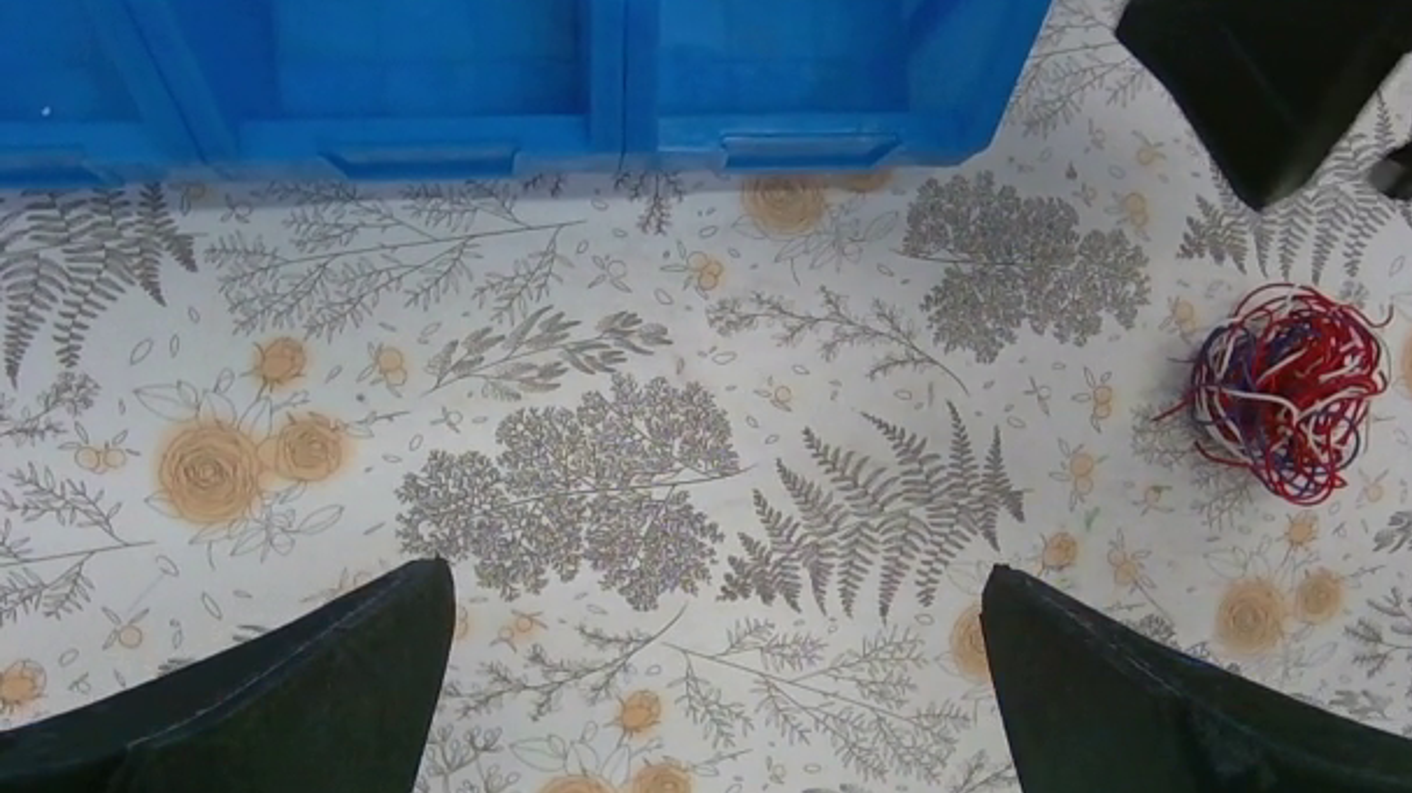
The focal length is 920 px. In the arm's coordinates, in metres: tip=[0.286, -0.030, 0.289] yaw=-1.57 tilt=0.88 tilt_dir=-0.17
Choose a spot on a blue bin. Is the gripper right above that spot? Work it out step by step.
Blue bin: at (803, 38)
Spot straight below the gripper: (607, 507)
Offset right in the image ≈ 0.087 m
Offset up in the image ≈ 0.214 m
Image right, in the arm's axes = (cos(yaw), sin(yaw)) = (cos(-1.57), sin(-1.57)) = (0.001, -1.000)
Image up, in the arm's axes = (-sin(yaw), cos(yaw)) = (1.000, 0.001)
Move = offset right × image right + offset up × image up = 0.087 × (0.001, -1.000) + 0.214 × (1.000, 0.001) = (0.214, -0.087) m
New position = tip + move = (0.286, -0.030) + (0.214, -0.087) = (0.500, -0.117) m
Length of the move = √(0.214² + (-0.087)²) = 0.231 m
Lined up (within 0.02 m)? 0.231 ≥ 0.02, so no
